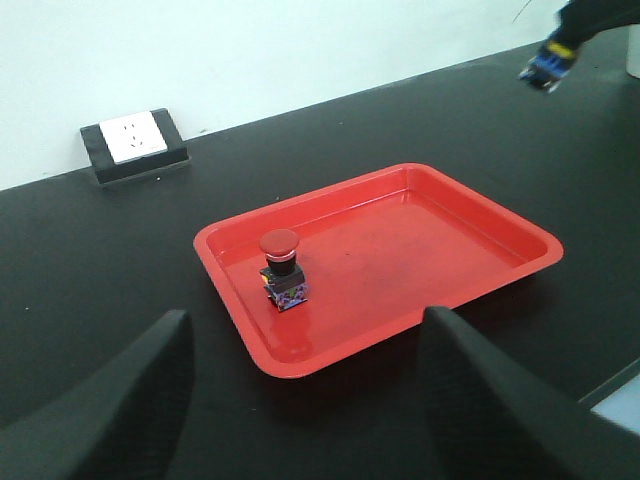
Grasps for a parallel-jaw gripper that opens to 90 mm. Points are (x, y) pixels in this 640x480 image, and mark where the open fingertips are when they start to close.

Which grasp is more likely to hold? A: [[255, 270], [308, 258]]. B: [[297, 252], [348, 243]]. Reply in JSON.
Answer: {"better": "A", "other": "finger_hits_object"}

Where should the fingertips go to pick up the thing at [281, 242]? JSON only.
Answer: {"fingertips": [[252, 269], [312, 259]]}

